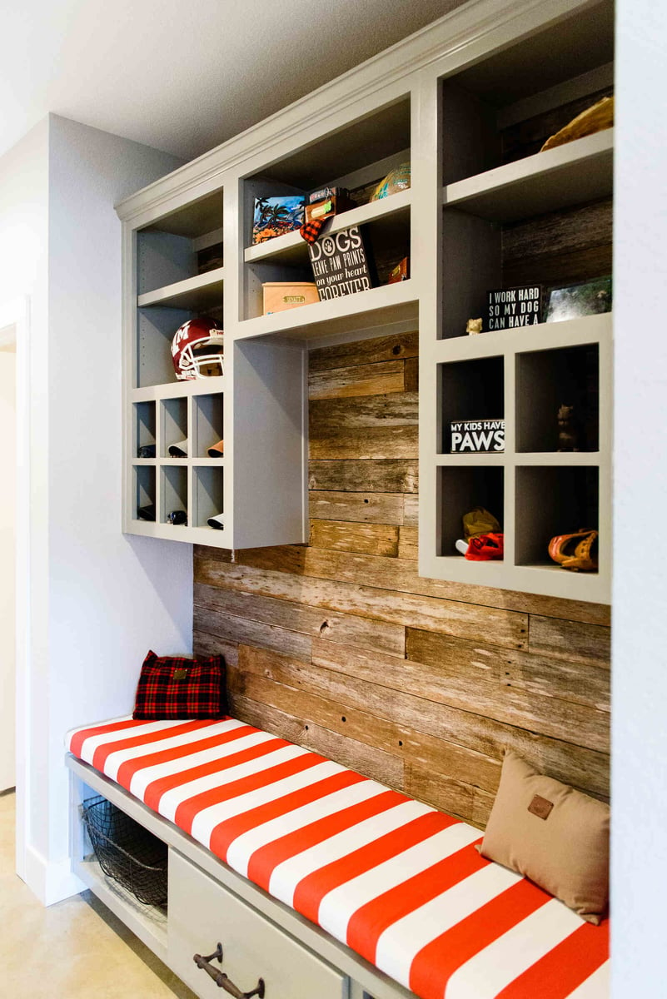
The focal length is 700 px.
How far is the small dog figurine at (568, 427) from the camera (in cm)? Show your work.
Endpoints: (566, 404), (568, 451)
Actual span ≈ 9.3 cm
Span in pixels = √((568 - 566)² + (451 - 404)²) = 47 px
Depth = focal length · actual span / span in pixels = 700 · 9.3 / 47 = 138.5 cm
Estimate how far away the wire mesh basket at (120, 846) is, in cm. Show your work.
Endpoints: (84, 801), (165, 908)
Actual span ≈ 46.5 cm
Span in pixels = √((165 - 84)² + (908 - 801)²) = 134 px
Depth = focal length · actual span / span in pixels = 700 · 46.5 / 134 = 242.9 cm
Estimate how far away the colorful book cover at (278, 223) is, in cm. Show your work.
Endpoints: (252, 220), (304, 220)
Actual span ≈ 14.9 cm
Span in pixels = 304 - 252 = 52 px
Depth = focal length · actual span / span in pixels = 700 · 14.9 / 52 = 200.6 cm
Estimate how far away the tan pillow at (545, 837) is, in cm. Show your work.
Endpoints: (507, 753), (597, 923)
Actual span ≈ 40.6 cm
Span in pixels = √((597 - 507)² + (923 - 753)²) = 192 px
Depth = focal length · actual span / span in pixels = 700 · 40.6 / 192 = 148.0 cm
